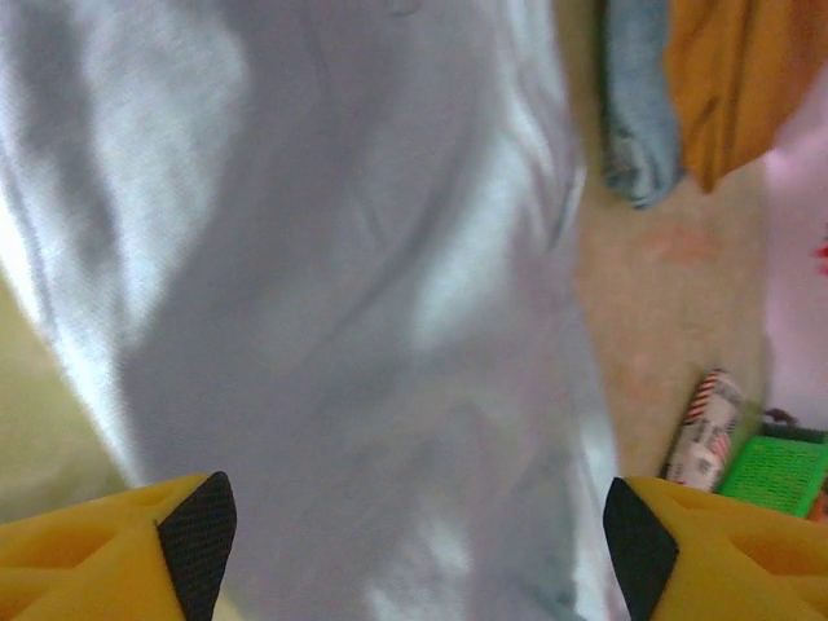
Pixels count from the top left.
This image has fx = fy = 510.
Operator: lateral offset of the trousers at pixel (x=362, y=324) from the end effector's fingertips.
Robot: left: 2.6 centimeters
Operator: how much further forward from the fingertips to the trousers at pixel (x=362, y=324)
Robot: 12.4 centimeters
